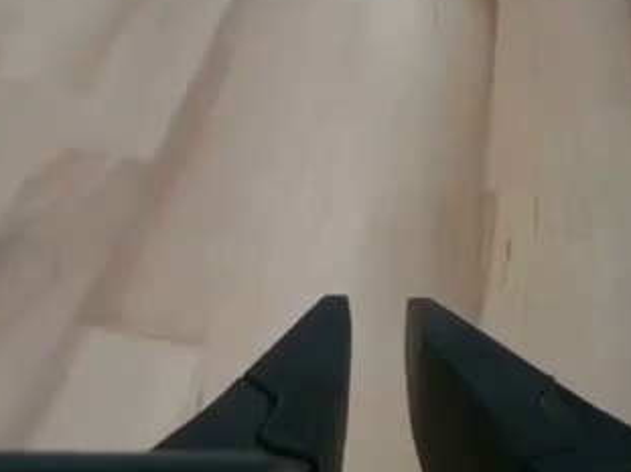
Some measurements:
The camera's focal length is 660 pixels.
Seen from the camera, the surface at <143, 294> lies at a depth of 23.8 centimetres.
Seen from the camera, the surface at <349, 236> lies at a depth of 25.5 centimetres.
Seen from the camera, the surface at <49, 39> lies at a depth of 31.8 centimetres.
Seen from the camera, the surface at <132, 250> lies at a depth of 24.9 centimetres.
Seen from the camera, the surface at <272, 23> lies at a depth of 33.0 centimetres.
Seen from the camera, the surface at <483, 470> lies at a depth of 7.0 centimetres.
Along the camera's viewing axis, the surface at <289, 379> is 7.4 centimetres out.
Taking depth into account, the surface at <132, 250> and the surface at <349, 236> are 8.2 centimetres apart.
